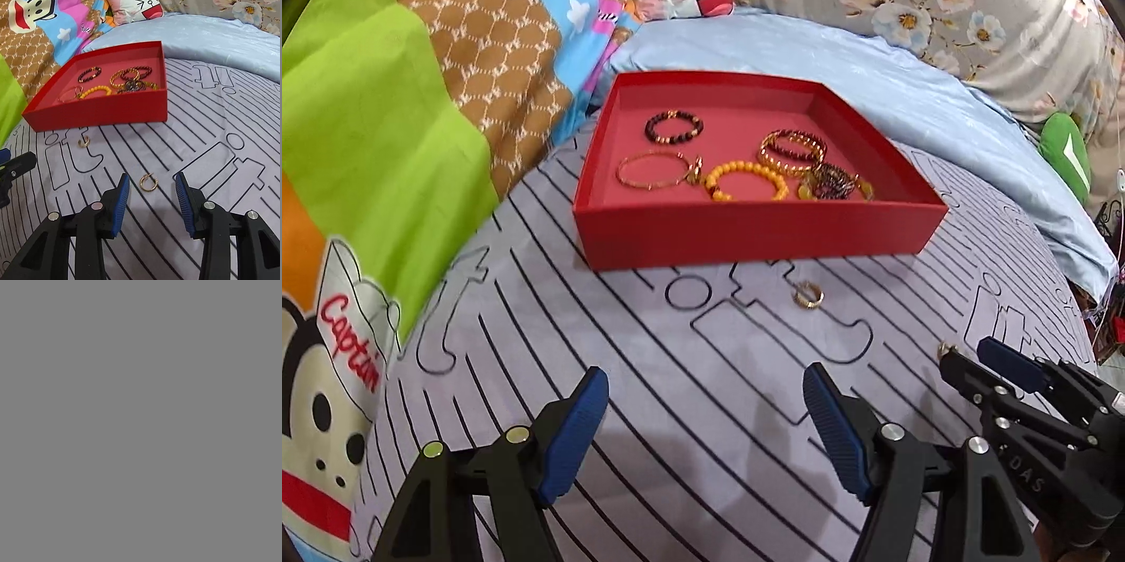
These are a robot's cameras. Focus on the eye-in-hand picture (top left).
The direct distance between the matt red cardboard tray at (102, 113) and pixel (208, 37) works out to four hundred twenty-eight millimetres.
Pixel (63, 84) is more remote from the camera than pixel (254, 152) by one hundred sixty-eight millimetres.
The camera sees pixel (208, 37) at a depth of three hundred fifty-five millimetres.
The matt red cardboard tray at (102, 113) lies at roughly one hundred eighty-seven millimetres from the camera.
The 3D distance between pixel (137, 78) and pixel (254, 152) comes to two hundred twenty-nine millimetres.
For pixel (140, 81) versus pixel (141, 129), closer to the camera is pixel (141, 129).
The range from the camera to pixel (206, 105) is two hundred three millimetres.
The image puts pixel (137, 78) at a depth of two hundred sixty-three millimetres.
